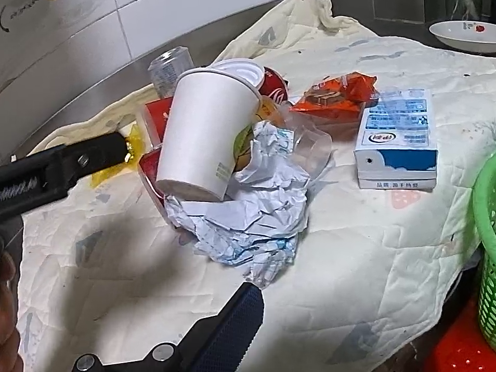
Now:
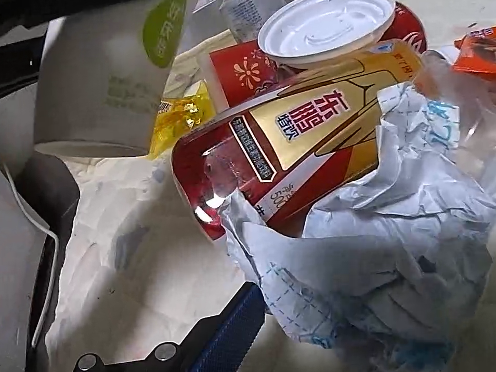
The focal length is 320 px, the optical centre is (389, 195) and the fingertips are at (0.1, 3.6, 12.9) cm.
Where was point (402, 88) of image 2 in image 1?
[264, 123]
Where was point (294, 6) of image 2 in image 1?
[196, 73]
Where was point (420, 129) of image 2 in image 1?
[274, 144]
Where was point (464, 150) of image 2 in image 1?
[303, 156]
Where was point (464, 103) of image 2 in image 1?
[296, 128]
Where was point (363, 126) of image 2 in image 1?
[245, 144]
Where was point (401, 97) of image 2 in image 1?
[263, 127]
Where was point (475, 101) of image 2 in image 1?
[302, 126]
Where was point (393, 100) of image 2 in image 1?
[260, 129]
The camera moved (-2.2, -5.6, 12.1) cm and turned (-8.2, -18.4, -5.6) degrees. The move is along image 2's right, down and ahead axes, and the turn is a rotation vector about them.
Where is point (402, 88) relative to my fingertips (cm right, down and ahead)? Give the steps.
Match in image 1: (264, 123)
Lens distortion: too large to triangulate
Depth by eye ≈ 14.0 cm
Right of the camera ≈ 0.6 cm
Down from the camera ≈ -4.9 cm
Offset = (right, down, depth) - fingertips = (0.6, -4.9, 14.0) - (0.1, 3.6, 12.9) = (0.5, -8.5, 1.1) cm
If I closed now, would that point be between the fingertips? no
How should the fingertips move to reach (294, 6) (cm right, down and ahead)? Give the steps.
Match in image 1: (196, 73)
Lens distortion: too large to triangulate
Depth by eye ≈ 20.8 cm
Right of the camera ≈ -7.4 cm
Down from the camera ≈ -14.6 cm
Offset = (right, down, depth) - fingertips = (-7.4, -14.6, 20.8) - (0.1, 3.6, 12.9) = (-7.5, -18.2, 7.9) cm
If I closed now, would that point be between the fingertips? no
